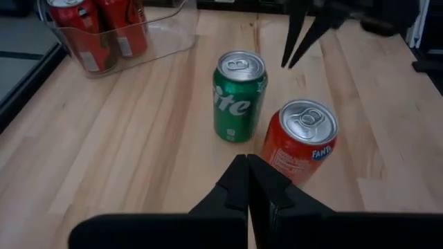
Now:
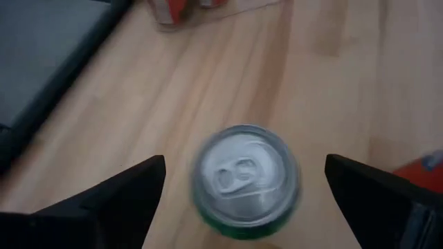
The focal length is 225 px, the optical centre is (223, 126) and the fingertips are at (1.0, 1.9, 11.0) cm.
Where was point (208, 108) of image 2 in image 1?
[132, 132]
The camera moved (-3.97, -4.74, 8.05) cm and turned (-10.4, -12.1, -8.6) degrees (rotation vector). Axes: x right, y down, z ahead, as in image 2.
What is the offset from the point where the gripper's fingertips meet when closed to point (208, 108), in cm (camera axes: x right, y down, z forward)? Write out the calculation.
Match in image 1: (132, 132)
Lens distortion: small
With the camera's turn undone = (132, 132) rotated by (10.4, 12.1, 8.6) degrees = (186, 82)
Shift in y = 82 − 108 = -26 px
Pixels from centre = 82 − 126 = -44 px
Depth = (focal length × move down − pixels from centre × move ahead) ÷ shift = (225 × (-4.74) − (-44) × 8.05) ÷ (-26) = (-1066.5 − (-354.2)) ÷ (-26) = -712.3 ÷ (-26) = 27.4 cm
Right of the camera = (x − centre x) × depth ÷ focal length = (208 − 223) × 27.4 ÷ 225 = -1.8 cm
Down from the camera = (y − centre y) × depth ÷ focal length = (108 − 126) × 27.4 ÷ 225 = -2.2 cm
Offset = (right, down, depth) − fingertips = (-1.8, -2.2, 27.4) − (1.0, 1.9, 11.0) = (-2.8, -4.1, 16.4) cm
Between the fingers? no
